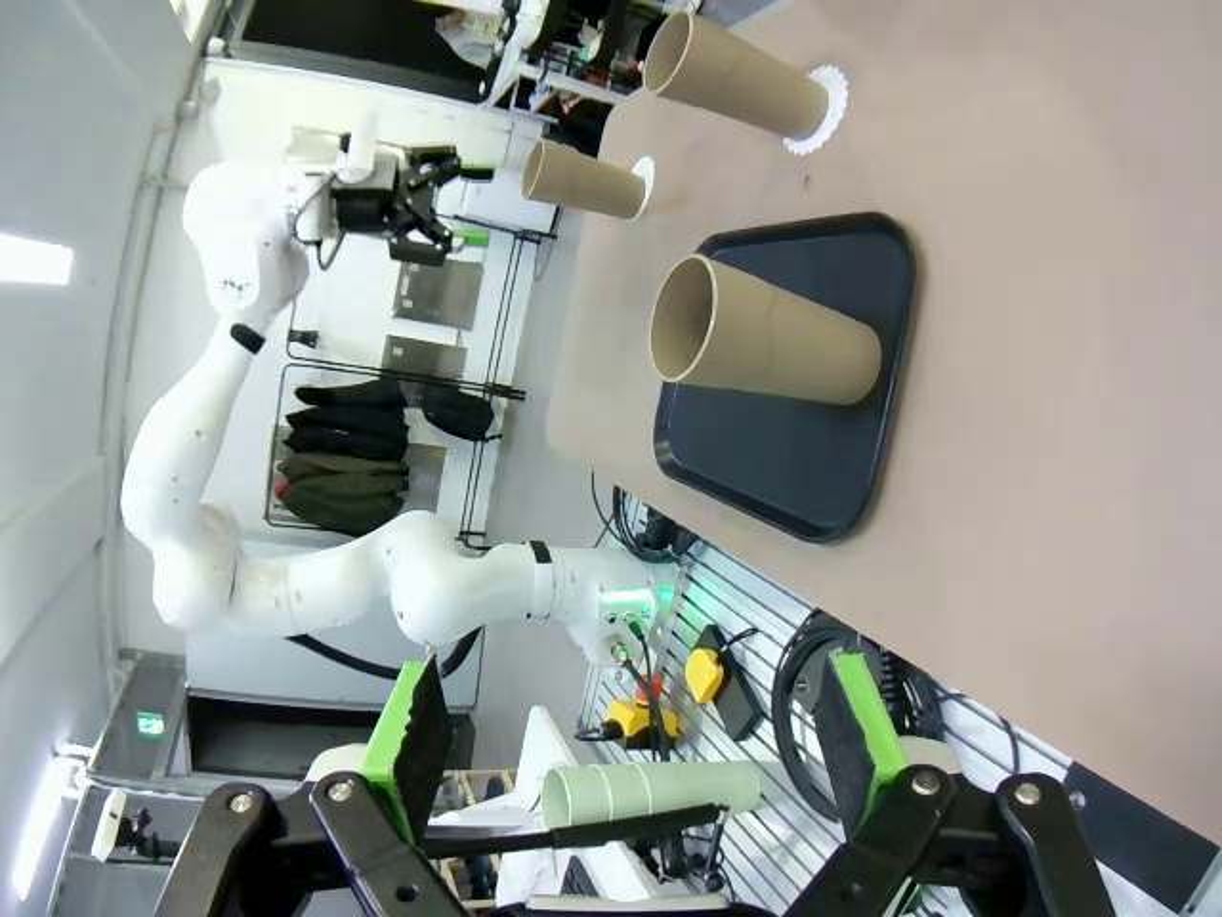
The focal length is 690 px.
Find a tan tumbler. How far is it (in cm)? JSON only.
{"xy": [728, 329], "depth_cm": 41.4}
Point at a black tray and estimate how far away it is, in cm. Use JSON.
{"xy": [791, 463], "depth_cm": 57.3}
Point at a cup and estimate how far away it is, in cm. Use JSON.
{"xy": [562, 176], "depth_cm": 84.5}
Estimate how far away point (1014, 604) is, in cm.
36.3
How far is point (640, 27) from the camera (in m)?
2.772
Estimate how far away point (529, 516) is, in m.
3.731
